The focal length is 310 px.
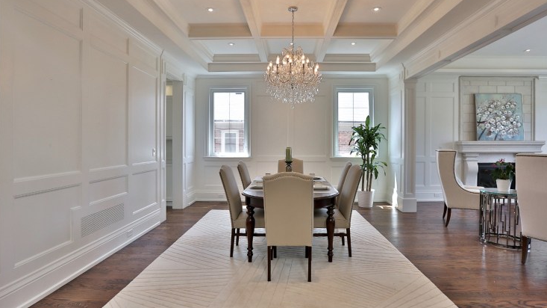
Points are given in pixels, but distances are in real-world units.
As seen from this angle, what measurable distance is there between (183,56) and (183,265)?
11.1 ft

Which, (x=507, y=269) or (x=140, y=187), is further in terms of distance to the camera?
(x=140, y=187)

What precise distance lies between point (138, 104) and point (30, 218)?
2.06 metres

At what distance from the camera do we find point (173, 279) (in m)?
2.90

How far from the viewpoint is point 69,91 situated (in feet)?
9.59

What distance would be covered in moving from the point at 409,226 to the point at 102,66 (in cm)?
453

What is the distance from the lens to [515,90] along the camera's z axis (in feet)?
20.6

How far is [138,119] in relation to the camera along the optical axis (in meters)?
4.24

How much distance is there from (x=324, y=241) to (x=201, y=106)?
13.6ft

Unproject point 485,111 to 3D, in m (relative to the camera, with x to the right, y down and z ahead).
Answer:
(4.39, -0.87, 6.27)

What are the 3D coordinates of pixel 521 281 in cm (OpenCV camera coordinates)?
(225, 115, 277)

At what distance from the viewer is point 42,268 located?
2.63 m

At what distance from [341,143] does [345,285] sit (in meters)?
4.25

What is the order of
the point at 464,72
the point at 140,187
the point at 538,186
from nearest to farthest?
1. the point at 538,186
2. the point at 140,187
3. the point at 464,72

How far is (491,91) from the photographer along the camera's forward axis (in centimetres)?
630

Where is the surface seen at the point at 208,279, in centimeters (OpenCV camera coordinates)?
(-58, 113, 291)

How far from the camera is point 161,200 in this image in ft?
16.5

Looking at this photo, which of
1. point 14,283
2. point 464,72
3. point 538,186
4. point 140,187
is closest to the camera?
point 14,283

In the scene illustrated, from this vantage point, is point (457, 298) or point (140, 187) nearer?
point (457, 298)

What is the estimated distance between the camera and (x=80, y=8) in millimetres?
3041

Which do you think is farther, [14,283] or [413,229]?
[413,229]

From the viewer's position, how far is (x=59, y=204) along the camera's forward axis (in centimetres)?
282

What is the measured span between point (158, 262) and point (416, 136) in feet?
17.8
